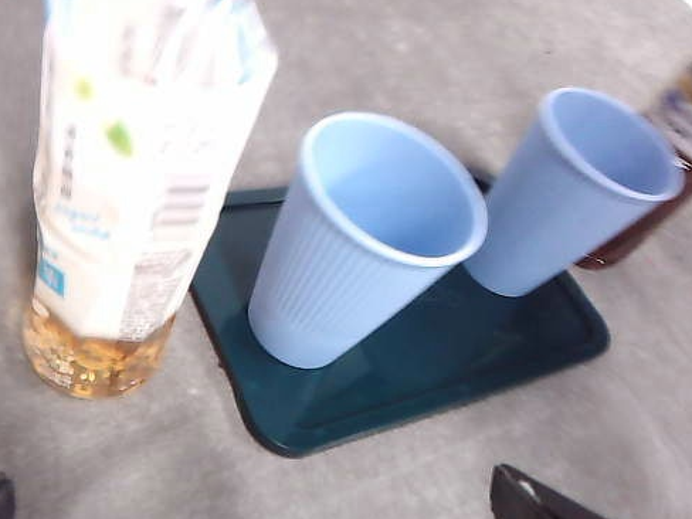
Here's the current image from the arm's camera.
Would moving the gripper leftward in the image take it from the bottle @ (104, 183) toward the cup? no
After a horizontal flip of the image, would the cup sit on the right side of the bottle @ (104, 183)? no
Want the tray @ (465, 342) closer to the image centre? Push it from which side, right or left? right
